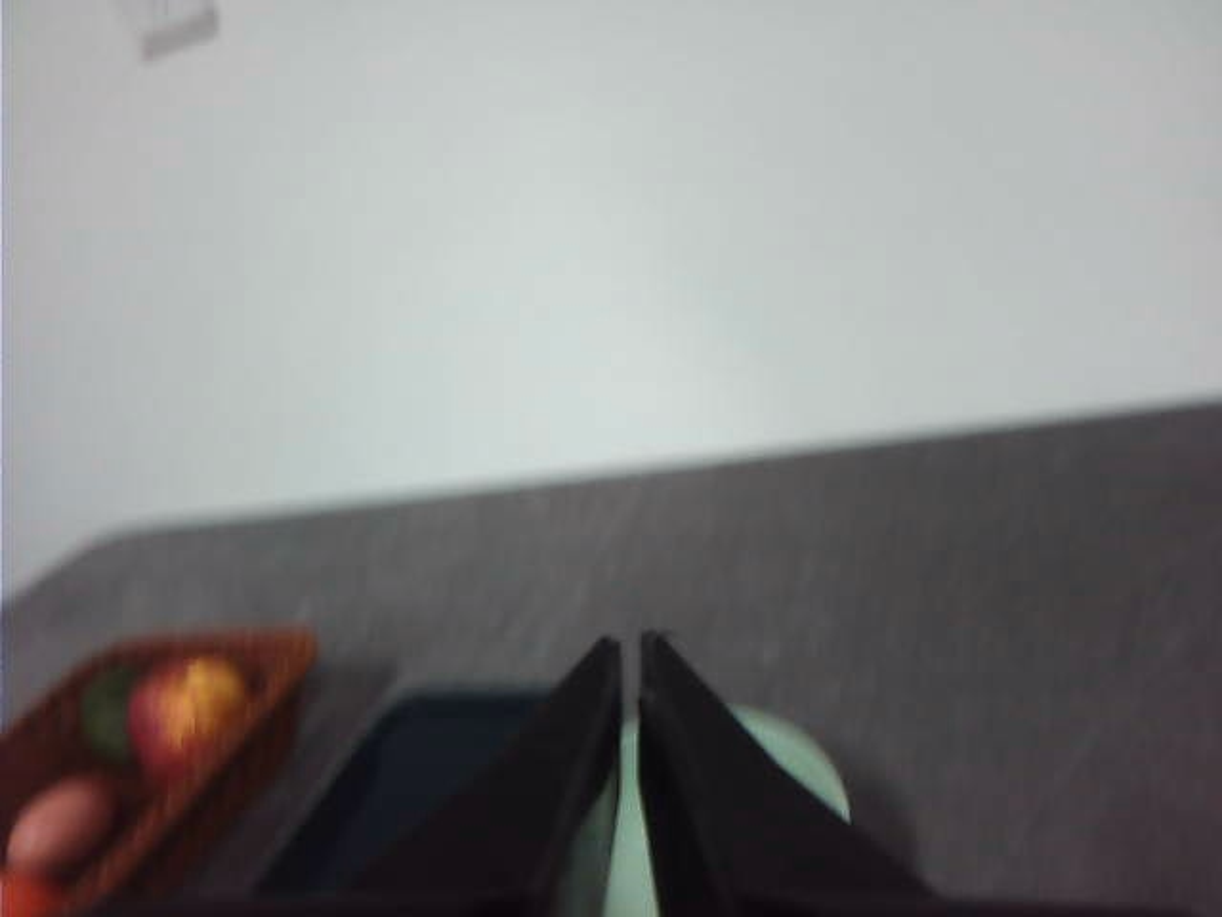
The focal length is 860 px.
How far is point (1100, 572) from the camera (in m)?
0.517
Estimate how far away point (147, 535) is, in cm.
98.6
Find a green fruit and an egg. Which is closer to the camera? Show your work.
Green fruit: pixel (104, 702), depth: about 53.2 cm
Egg: pixel (65, 822), depth: about 46.0 cm
Compare the depths: 46.0 < 53.2
Answer: egg
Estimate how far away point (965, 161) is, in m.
0.624
